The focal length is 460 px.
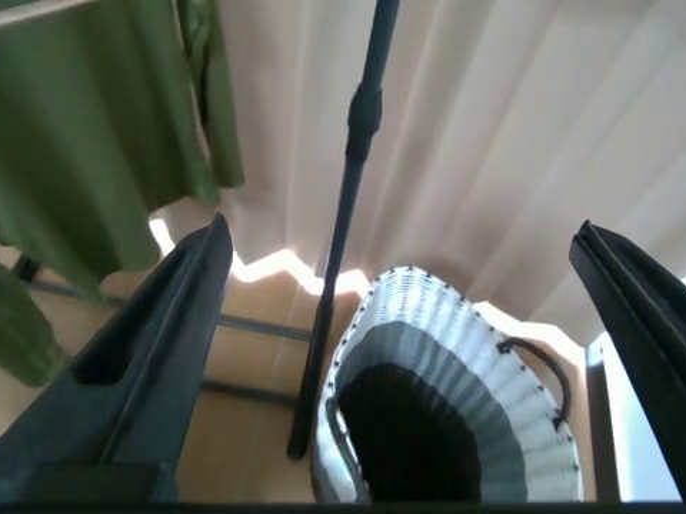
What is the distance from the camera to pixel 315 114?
0.78m

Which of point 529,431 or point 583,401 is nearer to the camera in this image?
point 529,431

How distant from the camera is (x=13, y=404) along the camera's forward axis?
1.01m

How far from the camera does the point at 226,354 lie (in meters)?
1.10

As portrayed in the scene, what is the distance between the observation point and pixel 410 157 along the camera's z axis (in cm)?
83.8

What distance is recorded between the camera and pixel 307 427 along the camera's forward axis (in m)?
1.04

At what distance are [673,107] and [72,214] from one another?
86.4 centimetres

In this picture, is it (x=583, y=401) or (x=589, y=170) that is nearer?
(x=589, y=170)

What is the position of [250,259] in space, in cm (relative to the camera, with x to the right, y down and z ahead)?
(-23.2, 0.5, 119.8)

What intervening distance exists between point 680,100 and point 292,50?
22.41 inches

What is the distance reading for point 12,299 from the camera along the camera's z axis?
69.7 centimetres

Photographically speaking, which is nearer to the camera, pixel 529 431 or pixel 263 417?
pixel 529 431

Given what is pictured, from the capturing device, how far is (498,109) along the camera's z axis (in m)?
0.71

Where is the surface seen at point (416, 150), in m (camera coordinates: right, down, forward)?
(0.132, -0.189, 0.818)

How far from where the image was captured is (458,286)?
116.5cm

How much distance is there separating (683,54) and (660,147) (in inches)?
6.11

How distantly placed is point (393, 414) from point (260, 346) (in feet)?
1.19

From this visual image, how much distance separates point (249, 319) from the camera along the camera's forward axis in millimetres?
1149

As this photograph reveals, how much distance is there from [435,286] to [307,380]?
47.1 cm

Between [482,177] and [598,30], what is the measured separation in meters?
0.31

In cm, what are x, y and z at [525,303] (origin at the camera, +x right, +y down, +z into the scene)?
(46.6, 11.8, 115.6)
